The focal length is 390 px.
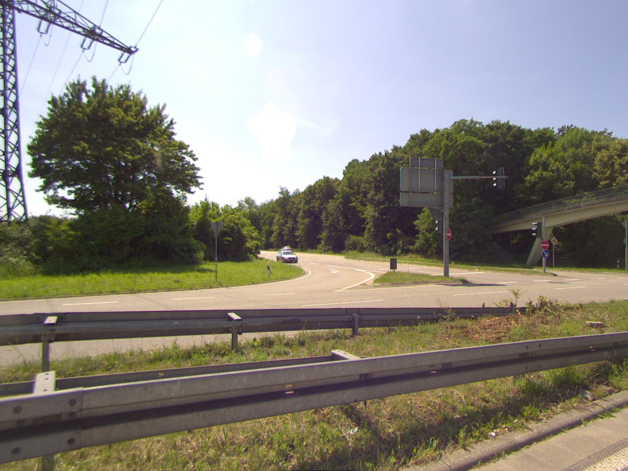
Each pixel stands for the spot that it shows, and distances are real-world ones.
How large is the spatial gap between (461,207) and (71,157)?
1665 inches

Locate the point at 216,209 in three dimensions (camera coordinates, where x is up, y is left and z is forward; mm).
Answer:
(2362, 9091, 36216)

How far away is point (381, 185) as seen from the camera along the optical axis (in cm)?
6649

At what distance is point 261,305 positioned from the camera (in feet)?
33.5

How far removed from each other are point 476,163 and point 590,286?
3852 cm

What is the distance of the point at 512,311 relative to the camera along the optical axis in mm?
7650

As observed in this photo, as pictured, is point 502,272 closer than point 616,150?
Yes

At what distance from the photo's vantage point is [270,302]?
1076 cm

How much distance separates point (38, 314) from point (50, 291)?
204 inches

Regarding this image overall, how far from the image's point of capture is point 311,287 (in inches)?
619

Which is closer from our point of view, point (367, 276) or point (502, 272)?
point (367, 276)

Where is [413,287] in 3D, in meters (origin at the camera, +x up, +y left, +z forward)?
(-2.00, -4.00, 15.45)

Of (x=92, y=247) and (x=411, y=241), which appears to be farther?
(x=411, y=241)

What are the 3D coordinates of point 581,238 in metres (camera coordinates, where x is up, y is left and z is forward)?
(-0.34, -31.85, 45.29)

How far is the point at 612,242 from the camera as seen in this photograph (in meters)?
43.8

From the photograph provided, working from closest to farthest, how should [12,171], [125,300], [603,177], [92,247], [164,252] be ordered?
[125,300] < [92,247] < [164,252] < [12,171] < [603,177]

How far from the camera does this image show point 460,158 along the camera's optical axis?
193 feet

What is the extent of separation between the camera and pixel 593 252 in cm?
4335

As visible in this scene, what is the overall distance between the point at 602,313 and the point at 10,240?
24.0m

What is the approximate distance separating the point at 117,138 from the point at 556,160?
5286 centimetres

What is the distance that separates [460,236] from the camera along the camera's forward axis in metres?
48.4

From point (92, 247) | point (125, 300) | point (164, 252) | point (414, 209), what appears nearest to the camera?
point (125, 300)

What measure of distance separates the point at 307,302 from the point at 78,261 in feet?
46.7
